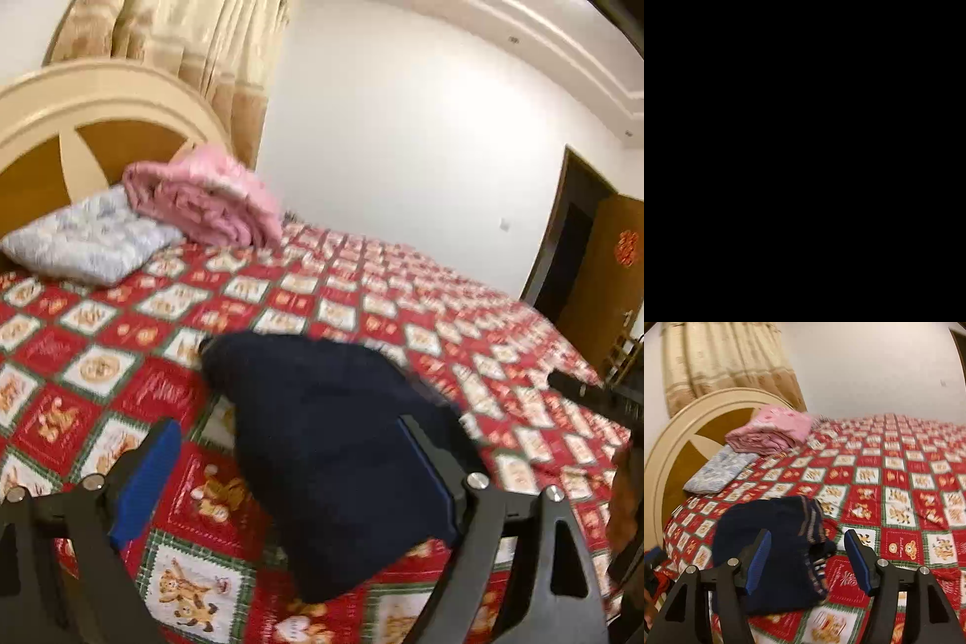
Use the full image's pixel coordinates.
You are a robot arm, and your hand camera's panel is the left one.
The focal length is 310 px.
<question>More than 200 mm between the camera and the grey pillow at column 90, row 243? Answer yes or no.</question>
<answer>yes</answer>
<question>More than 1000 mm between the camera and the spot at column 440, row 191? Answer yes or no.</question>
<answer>yes</answer>
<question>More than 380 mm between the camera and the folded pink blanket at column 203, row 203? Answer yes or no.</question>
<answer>yes</answer>
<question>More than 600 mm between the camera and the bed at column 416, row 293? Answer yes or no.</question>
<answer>yes</answer>
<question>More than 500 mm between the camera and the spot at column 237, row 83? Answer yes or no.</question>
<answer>yes</answer>
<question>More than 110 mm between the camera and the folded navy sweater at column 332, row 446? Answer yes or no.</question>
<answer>yes</answer>
